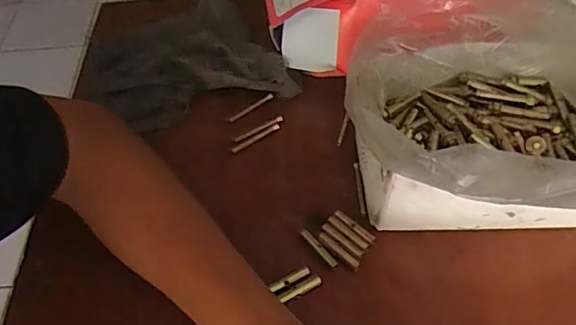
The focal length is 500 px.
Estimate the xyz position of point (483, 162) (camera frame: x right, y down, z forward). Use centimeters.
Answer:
(11.1, 0.0, 28.2)

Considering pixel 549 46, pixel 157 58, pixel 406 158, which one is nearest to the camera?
pixel 406 158

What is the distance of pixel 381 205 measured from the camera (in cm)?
35.1

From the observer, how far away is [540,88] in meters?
0.423

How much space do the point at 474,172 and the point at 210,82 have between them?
25.5 centimetres

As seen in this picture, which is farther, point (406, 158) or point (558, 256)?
point (558, 256)

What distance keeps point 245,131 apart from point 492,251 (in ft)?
0.709

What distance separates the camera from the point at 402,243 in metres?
0.362

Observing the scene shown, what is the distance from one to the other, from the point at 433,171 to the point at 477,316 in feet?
0.381

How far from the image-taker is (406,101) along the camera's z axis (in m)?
0.408

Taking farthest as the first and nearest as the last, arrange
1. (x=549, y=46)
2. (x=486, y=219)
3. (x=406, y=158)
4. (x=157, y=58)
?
(x=157, y=58)
(x=549, y=46)
(x=486, y=219)
(x=406, y=158)

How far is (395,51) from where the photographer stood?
0.382m

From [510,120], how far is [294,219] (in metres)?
0.189

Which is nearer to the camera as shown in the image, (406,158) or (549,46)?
(406,158)

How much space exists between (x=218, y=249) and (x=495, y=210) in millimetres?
181

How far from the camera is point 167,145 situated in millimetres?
427

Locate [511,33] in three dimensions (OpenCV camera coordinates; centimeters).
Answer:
(17.5, -10.1, 38.9)

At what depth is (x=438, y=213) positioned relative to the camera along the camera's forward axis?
1.112 ft

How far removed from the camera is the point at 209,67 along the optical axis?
0.447 meters

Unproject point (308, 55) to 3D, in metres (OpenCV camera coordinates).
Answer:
(0.018, -0.093, 0.433)

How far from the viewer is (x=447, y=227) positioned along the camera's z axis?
0.355 meters

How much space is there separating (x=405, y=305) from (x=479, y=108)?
0.575 ft
